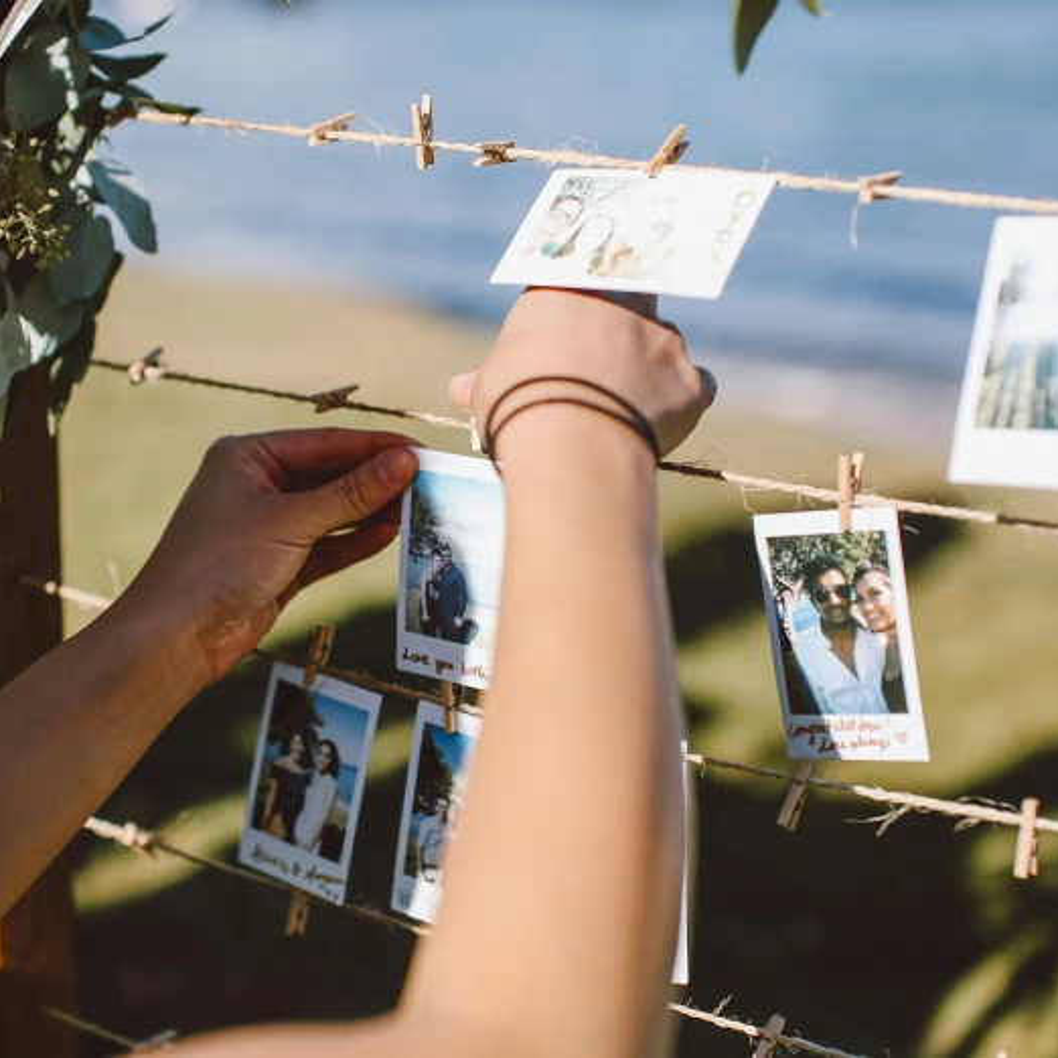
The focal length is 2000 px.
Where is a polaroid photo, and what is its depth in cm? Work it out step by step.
Location: (637, 232)
Edge pixels: (507, 250), (759, 215)
Size in pixels = √((759 - 507)² + (250 - 215)²) = 254 px
True size ≈ 8.4 cm
Depth = focal length × true size / size in pixels = 2000 × 8.4 / 254 = 66.1 cm
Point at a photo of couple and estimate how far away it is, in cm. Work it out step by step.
Location: (840, 617)
Edge pixels: (815, 513), (904, 744)
Size in pixels = √((904 - 815)² + (744 - 513)²) = 248 px
True size ≈ 8.7 cm
Depth = focal length × true size / size in pixels = 2000 × 8.7 / 248 = 70.2 cm
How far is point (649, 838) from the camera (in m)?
0.53
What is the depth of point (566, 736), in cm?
53.6
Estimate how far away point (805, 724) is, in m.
0.71
